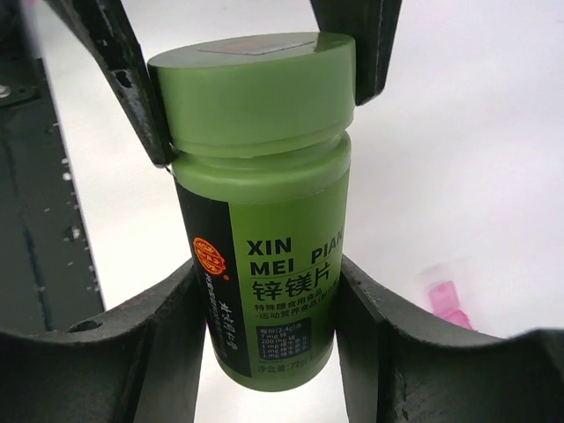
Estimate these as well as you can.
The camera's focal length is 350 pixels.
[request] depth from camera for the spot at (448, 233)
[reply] The spot at (448, 233) sits 37.9 cm from the camera.
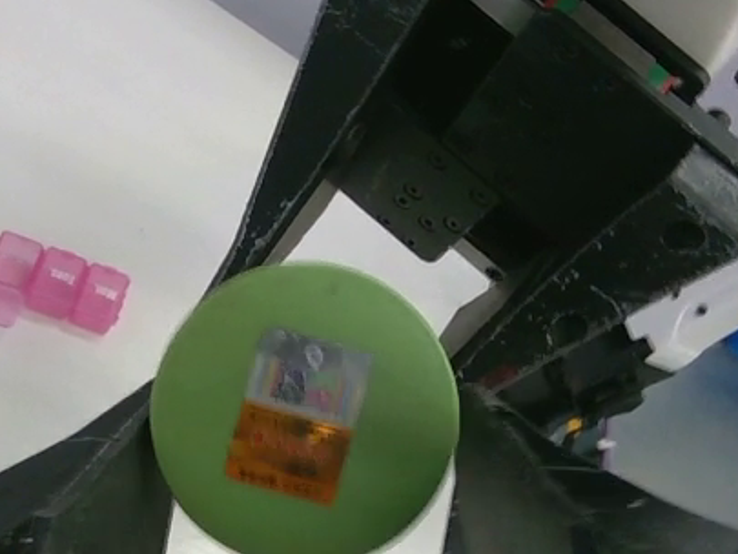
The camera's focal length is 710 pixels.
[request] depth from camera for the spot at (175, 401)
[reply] The spot at (175, 401) sits 10.9 cm from the camera.
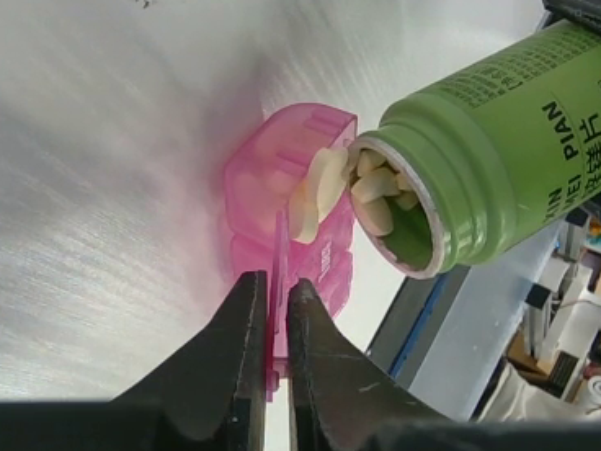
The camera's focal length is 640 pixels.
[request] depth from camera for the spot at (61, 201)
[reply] The spot at (61, 201) sits 13.1 cm from the camera.
